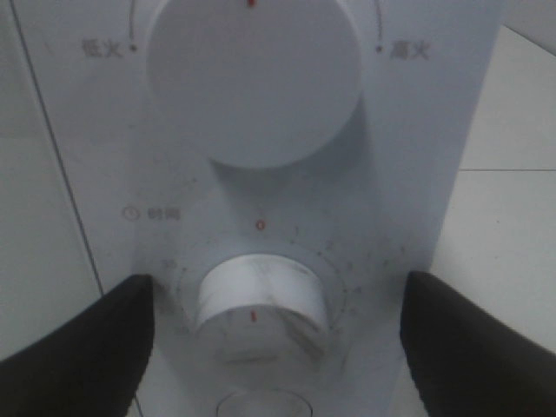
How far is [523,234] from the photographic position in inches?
12.97

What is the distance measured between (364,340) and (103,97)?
104mm

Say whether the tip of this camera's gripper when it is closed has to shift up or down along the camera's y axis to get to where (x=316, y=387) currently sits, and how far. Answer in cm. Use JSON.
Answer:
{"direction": "down", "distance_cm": 3.8}

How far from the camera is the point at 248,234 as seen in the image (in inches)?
4.46

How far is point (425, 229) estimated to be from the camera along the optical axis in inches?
4.46

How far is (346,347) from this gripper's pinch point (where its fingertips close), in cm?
3.5

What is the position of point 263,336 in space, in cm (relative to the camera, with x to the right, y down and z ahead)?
(-0.4, 3.7, 11.1)

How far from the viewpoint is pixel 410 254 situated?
11.8 cm

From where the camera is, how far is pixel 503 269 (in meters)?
0.297

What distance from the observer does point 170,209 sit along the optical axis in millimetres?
109

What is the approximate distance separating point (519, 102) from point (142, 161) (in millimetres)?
555

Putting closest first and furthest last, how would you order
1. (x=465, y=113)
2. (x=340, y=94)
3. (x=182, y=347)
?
(x=340, y=94)
(x=465, y=113)
(x=182, y=347)

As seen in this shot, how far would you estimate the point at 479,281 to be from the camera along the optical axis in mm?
288

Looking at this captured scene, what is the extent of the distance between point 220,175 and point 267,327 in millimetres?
40

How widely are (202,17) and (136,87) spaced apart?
0.030 metres

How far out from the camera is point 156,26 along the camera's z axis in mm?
68

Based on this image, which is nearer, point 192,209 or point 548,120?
point 192,209

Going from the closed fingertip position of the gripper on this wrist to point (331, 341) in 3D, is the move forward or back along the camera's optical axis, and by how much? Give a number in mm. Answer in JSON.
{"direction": "forward", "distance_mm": 19}

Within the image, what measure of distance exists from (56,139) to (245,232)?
49 millimetres

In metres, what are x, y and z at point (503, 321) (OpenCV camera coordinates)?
(0.134, 0.077, 0.261)

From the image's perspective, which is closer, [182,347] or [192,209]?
[192,209]

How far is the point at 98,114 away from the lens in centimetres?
9.4

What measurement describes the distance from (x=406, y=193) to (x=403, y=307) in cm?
3.5

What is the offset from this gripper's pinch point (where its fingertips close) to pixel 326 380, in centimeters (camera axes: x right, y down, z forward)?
(1.6, 3.4, 3.0)

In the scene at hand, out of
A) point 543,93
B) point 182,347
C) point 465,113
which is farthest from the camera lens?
point 543,93

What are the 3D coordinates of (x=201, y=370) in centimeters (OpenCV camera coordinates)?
(-2.6, 6.0, 14.8)

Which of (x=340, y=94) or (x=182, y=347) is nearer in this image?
(x=340, y=94)
